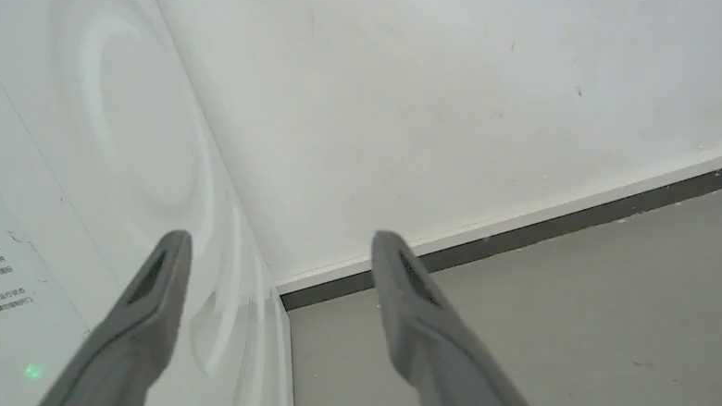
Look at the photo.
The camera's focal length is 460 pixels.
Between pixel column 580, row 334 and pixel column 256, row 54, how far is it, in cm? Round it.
It comes to 61 centimeters.

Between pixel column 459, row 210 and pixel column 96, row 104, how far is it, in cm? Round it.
It comes to 63 centimeters.

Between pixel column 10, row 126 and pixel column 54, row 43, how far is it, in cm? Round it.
It comes to 10 centimeters.

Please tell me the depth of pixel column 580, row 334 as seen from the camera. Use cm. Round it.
Maybe 69 centimeters.

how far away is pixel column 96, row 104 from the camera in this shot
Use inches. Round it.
The camera is 13 inches from pixel column 96, row 104.

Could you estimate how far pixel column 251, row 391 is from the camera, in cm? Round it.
Maybe 49 centimeters.

